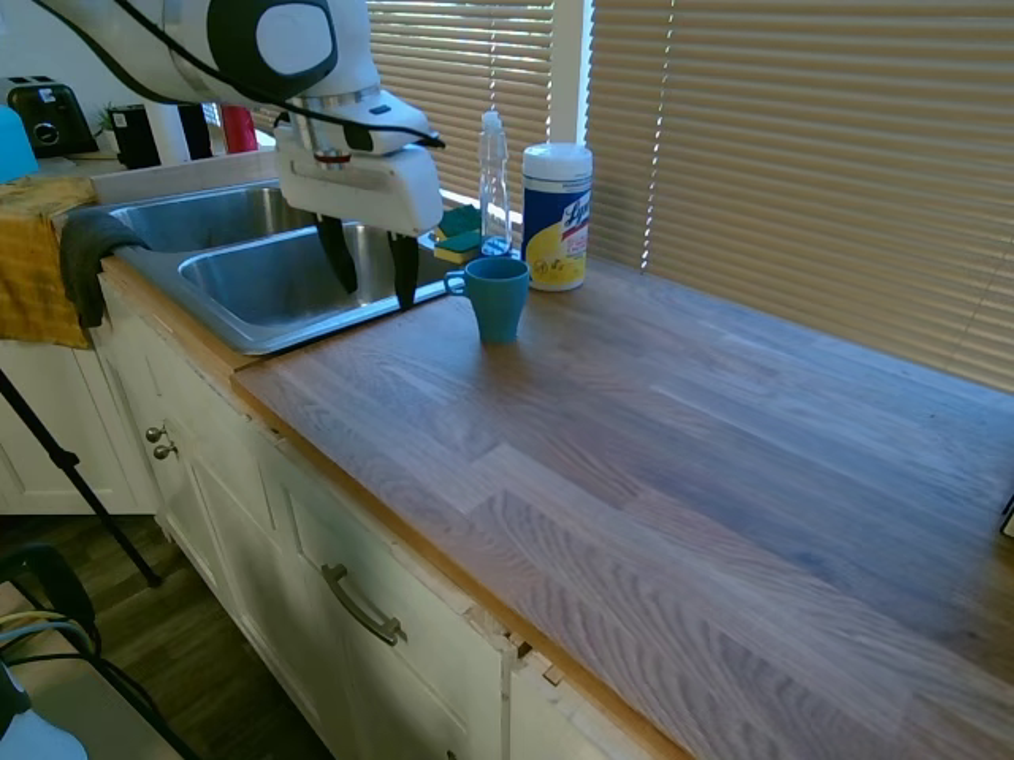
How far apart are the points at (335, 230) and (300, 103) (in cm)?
15.0
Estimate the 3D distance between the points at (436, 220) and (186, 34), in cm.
23.5
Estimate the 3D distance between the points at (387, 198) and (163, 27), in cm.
20.5
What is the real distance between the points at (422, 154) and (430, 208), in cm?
4.7
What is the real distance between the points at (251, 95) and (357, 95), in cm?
10.6
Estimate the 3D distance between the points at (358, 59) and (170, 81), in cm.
14.9
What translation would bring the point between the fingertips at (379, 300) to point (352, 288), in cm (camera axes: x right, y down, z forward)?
-3.4, -1.5, 1.7
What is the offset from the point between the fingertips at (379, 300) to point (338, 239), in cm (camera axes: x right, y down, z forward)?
-4.0, -6.2, -2.1
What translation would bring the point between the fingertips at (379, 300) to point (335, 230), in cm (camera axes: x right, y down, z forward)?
-4.2, -7.1, -2.8
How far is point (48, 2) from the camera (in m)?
0.434
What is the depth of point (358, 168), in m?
0.571
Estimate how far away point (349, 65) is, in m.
0.526
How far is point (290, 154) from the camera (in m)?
0.622
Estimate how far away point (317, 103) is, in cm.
53.2
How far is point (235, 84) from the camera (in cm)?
44.7
